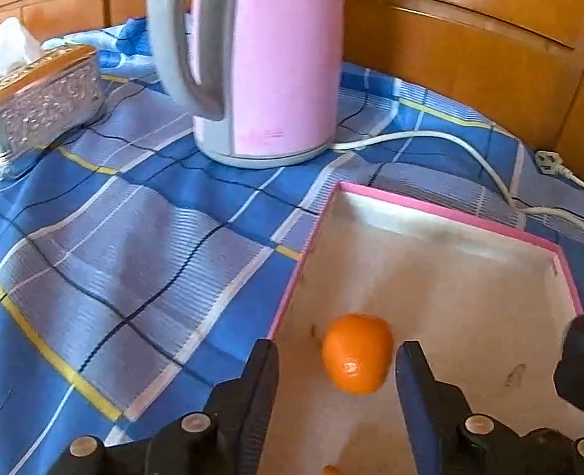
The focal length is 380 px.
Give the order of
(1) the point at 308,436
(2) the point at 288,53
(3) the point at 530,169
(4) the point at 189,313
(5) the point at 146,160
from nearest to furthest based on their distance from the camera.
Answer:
(1) the point at 308,436
(4) the point at 189,313
(2) the point at 288,53
(5) the point at 146,160
(3) the point at 530,169

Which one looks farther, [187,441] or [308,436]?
[308,436]

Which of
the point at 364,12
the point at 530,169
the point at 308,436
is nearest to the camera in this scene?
the point at 308,436

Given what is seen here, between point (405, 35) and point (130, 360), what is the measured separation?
43.8cm

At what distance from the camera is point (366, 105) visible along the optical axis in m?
0.45

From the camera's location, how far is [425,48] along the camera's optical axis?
40.2 centimetres

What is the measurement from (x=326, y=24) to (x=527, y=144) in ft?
0.97

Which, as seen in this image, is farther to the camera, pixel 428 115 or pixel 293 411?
pixel 428 115

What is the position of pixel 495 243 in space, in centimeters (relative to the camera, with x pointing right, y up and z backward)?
(15.0, -0.4, -25.4)

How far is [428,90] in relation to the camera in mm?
420

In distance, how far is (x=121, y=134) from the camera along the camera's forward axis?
1.242ft

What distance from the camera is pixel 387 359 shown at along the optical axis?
16.1 cm

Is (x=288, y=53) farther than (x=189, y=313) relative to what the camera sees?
Yes

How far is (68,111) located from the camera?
0.36 m

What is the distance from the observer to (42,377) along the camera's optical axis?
167 mm

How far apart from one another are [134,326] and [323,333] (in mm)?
106

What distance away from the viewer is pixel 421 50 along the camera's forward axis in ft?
1.33

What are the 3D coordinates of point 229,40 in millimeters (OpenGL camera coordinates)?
(-50, 145, -255)

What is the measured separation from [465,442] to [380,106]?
437 millimetres

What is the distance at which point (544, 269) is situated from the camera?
24.5cm

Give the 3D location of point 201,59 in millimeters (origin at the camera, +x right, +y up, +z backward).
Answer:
(-73, 138, -270)

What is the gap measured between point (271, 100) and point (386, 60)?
22.3 cm

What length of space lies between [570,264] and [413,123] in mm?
249
